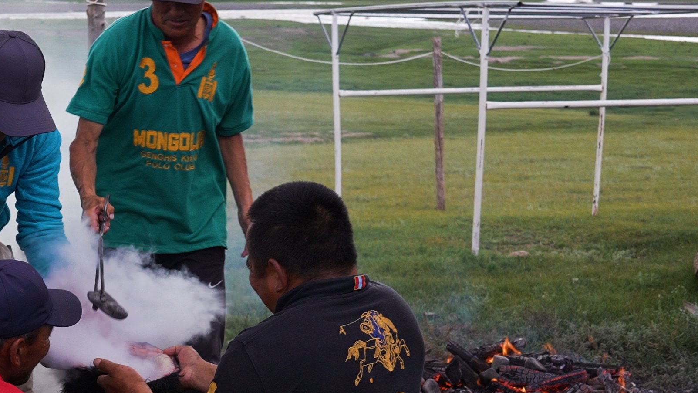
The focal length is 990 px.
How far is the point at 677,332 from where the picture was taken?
741cm

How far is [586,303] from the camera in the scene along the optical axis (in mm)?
8315

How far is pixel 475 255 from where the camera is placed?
33.8ft

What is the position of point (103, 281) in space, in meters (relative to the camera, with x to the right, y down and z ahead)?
(-1.06, 0.36, 4.19)

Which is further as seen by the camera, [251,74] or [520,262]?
[520,262]

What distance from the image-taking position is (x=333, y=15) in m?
9.55

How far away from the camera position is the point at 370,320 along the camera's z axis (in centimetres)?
294

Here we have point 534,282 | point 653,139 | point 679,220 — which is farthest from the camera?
point 653,139

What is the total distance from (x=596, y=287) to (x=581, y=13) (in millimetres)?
2629

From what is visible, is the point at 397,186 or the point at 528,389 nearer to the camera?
the point at 528,389

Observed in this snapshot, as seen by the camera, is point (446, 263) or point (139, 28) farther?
point (446, 263)

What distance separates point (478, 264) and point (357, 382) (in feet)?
23.9

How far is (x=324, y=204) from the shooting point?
3.03 metres

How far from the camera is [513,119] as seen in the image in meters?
30.2

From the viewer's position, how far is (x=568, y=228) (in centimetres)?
1233

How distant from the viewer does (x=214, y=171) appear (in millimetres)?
4757

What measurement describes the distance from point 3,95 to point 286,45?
45385mm

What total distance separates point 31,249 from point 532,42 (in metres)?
54.8

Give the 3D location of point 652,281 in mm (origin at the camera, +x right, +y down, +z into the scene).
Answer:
(2536, 746, 8975)

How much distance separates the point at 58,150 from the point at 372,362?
194cm

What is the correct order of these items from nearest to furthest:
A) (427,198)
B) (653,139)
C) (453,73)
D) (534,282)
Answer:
(534,282)
(427,198)
(653,139)
(453,73)

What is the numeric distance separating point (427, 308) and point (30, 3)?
45.3m

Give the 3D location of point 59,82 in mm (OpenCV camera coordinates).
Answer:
(-5116, -2050, 17236)
